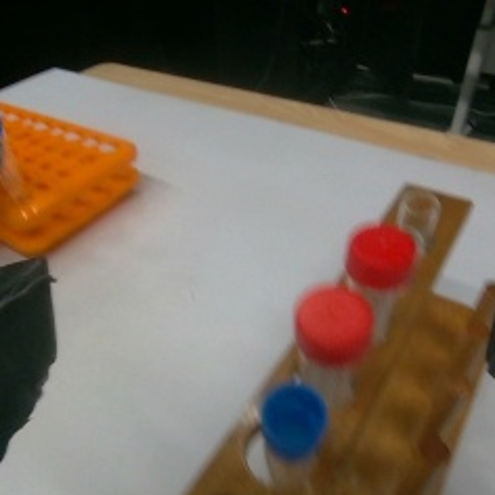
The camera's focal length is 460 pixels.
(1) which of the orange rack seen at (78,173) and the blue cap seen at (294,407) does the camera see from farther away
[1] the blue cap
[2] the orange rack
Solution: [2] the orange rack
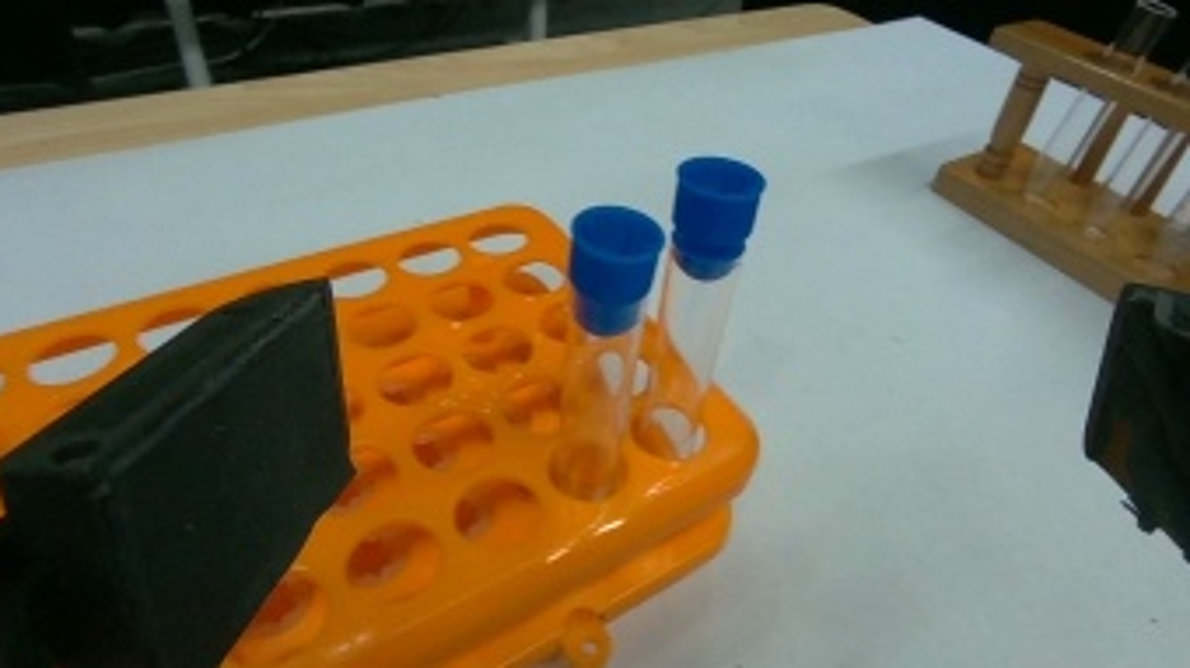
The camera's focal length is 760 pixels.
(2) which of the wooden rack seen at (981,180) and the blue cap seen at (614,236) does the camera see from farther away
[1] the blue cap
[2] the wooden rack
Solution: [2] the wooden rack
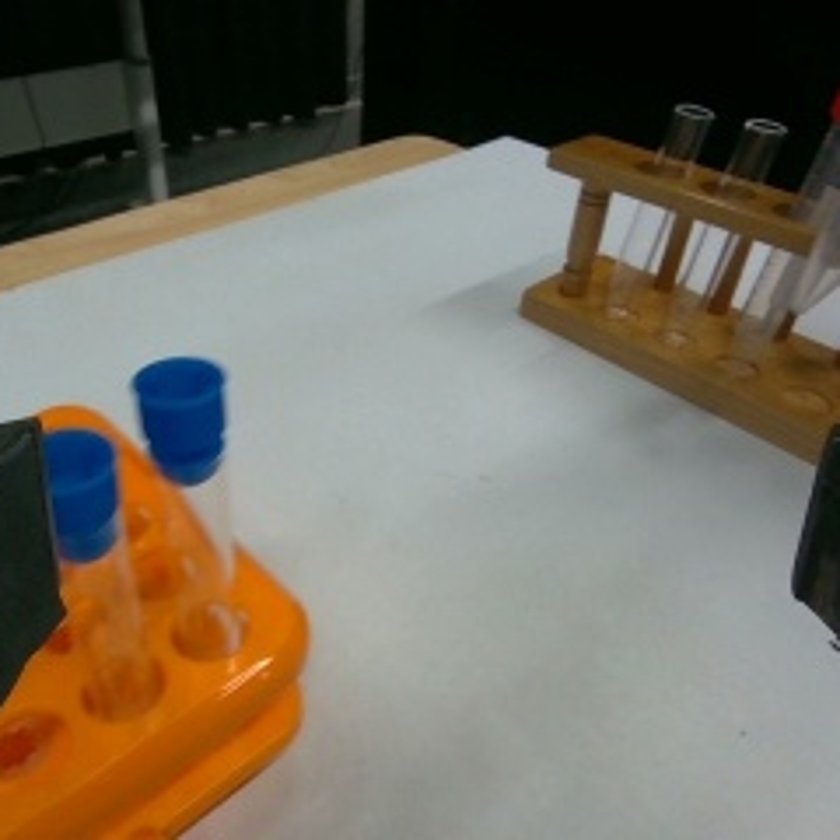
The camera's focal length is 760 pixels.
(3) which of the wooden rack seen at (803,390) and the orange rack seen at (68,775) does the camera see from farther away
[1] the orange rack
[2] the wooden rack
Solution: [2] the wooden rack
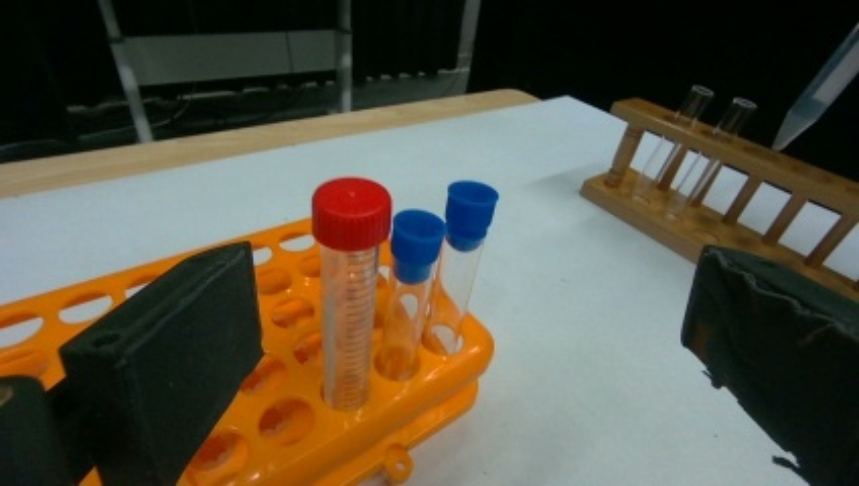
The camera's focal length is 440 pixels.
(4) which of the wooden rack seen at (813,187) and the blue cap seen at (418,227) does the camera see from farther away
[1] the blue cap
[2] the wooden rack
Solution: [2] the wooden rack
